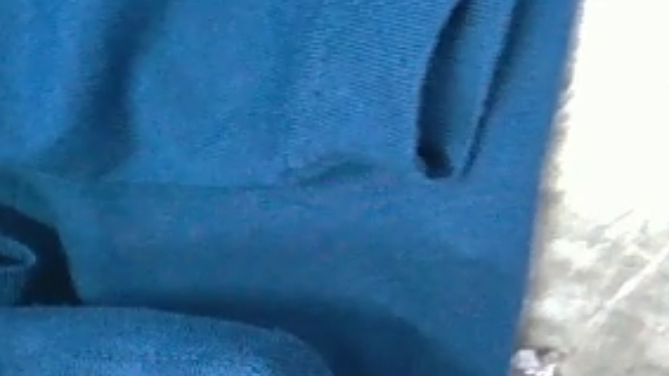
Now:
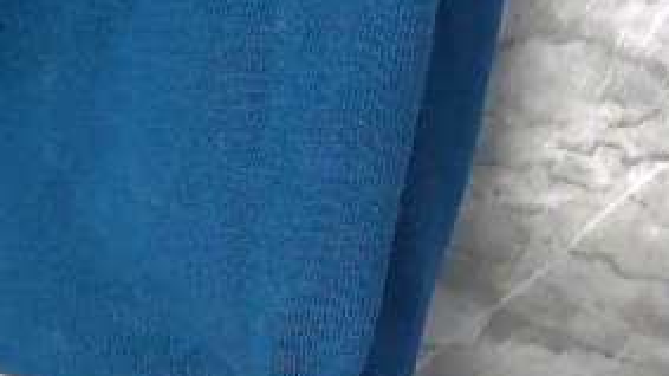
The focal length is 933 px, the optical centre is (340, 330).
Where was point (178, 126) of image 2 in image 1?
out of view
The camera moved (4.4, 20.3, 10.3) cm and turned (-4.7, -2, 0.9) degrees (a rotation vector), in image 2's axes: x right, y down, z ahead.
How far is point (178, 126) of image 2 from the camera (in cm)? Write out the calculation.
Match in image 1: out of view, so can't triangulate
Depth by eye ≈ 13.7 cm
